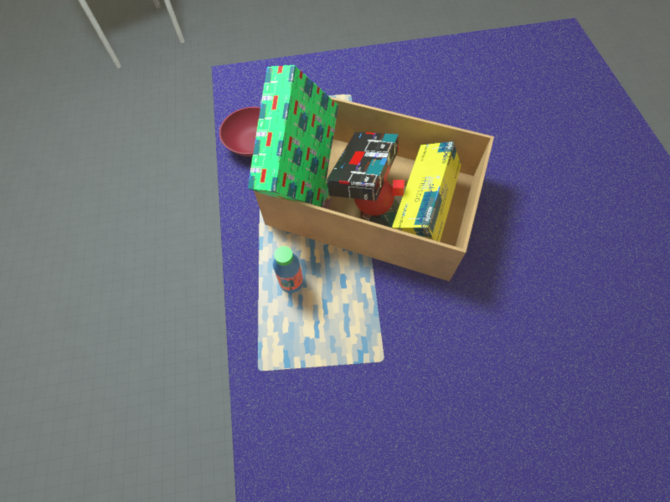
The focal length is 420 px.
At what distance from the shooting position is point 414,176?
80.0 centimetres

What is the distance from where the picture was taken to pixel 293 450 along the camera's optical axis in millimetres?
667

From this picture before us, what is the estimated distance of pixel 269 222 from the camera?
844 mm

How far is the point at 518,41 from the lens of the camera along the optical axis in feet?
3.594

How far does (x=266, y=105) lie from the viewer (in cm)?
68.4

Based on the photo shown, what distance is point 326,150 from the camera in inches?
31.24

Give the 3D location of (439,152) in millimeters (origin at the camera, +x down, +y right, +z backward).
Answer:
(-189, 200, -810)

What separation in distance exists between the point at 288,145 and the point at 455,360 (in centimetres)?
45.9

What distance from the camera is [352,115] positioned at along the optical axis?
869 mm

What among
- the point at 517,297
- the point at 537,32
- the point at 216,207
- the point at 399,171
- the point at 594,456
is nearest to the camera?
the point at 594,456

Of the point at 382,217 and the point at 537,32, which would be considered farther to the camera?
the point at 537,32

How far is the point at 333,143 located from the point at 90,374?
1.313 meters

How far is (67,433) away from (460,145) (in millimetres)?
1604

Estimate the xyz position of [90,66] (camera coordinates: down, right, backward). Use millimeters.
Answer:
(-1030, -1362, -2351)

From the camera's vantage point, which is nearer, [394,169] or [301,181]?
[301,181]

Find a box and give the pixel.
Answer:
(429, 192)

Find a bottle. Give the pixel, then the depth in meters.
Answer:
(287, 269), 0.708 meters

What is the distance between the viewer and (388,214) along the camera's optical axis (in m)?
0.838

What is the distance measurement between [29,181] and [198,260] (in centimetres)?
96.5
